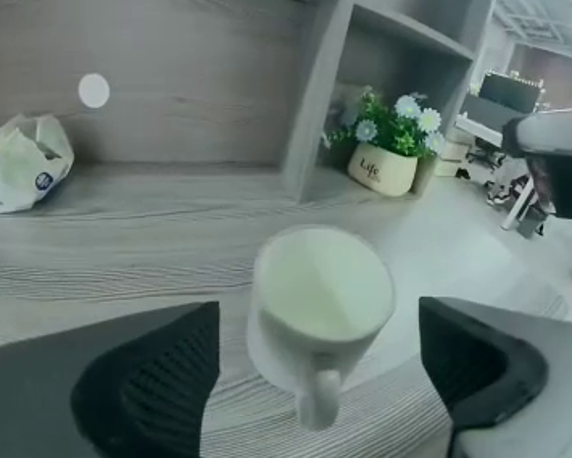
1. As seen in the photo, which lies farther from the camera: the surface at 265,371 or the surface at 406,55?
The surface at 406,55.
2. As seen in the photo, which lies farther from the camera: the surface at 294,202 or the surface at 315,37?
The surface at 294,202.
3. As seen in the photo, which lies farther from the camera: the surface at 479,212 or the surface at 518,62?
The surface at 518,62.
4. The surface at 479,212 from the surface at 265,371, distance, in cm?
280.9 cm.
